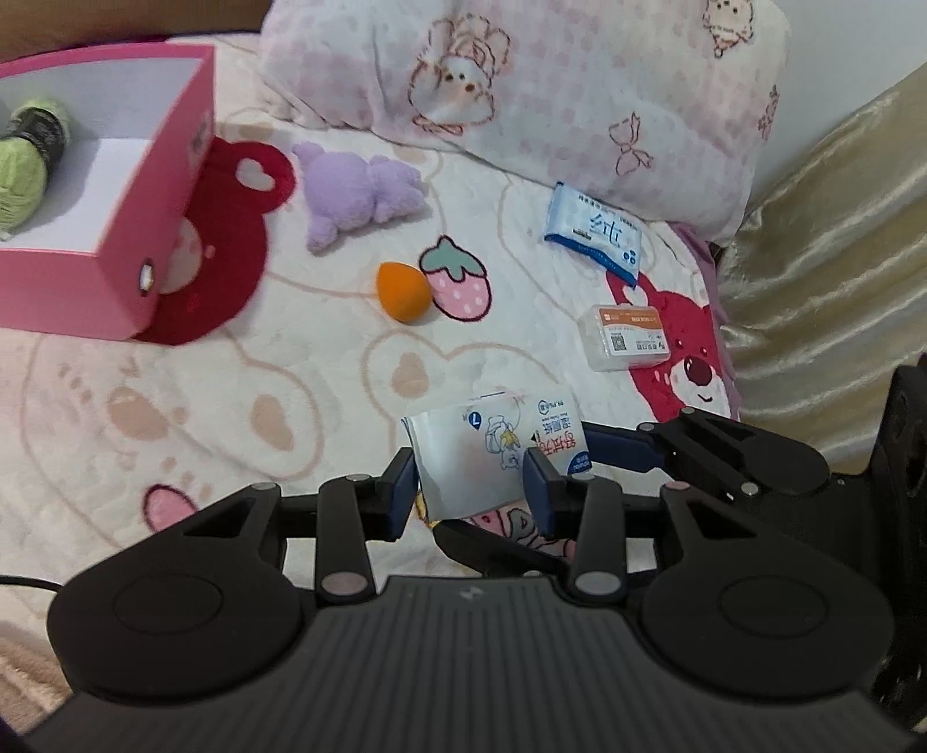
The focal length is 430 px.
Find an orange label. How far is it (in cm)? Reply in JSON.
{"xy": [628, 342], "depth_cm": 38.9}
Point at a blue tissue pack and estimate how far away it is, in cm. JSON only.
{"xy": [593, 231], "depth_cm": 44.1}
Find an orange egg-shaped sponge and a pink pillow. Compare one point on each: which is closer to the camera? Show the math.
Orange egg-shaped sponge: pixel (402, 292), depth ≈ 31.4 cm
Pink pillow: pixel (521, 87), depth ≈ 37.6 cm
Depths: 31.4 < 37.6
Closer to the camera: orange egg-shaped sponge
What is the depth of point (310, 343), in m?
0.295
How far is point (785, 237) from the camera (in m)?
0.689
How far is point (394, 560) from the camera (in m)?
0.259
